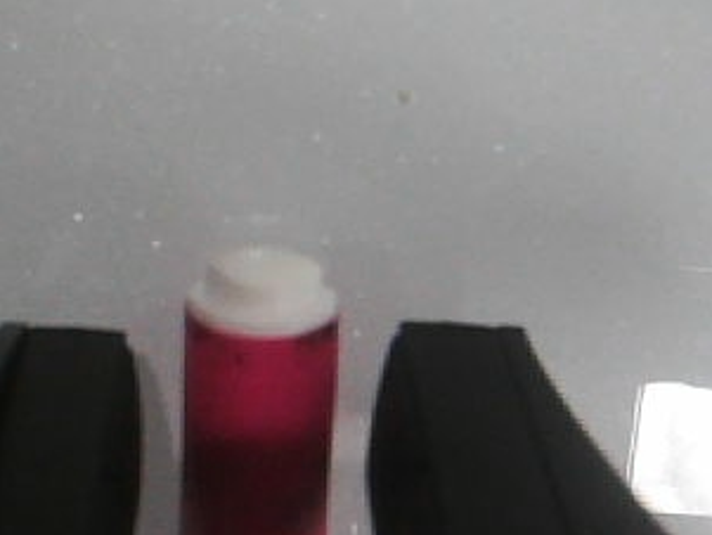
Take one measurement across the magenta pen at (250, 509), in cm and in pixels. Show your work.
Real size ≈ 1.4 cm
Edges: (183, 508), (325, 511)
Size in pixels = √((325 - 183)² + (511 - 508)²) = 142 px
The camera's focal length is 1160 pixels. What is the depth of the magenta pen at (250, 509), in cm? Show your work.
Distance from the camera = focal length × real size / size in pixels = 1160 × 1.4 / 142 = 11.4 cm
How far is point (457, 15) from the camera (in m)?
0.120
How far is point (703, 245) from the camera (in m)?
0.124
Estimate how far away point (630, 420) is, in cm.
12.7
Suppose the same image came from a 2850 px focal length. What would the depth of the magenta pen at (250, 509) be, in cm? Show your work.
Distance from the camera = focal length × real size / size in pixels = 2850 × 1.4 / 142 = 28.1 cm
